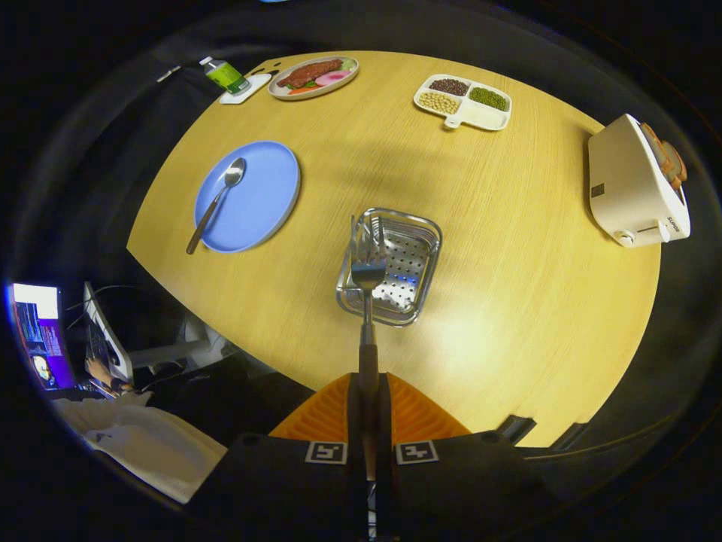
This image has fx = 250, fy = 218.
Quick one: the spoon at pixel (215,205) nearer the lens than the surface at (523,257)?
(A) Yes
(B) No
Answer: (B)
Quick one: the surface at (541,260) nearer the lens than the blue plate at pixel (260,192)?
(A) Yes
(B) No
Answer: (A)
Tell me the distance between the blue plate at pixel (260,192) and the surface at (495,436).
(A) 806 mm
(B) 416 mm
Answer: (B)
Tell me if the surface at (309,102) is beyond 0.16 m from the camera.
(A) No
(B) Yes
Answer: (B)
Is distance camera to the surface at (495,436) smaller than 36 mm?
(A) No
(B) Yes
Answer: (A)
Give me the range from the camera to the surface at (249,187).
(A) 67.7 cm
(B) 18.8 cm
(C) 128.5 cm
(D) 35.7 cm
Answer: (D)
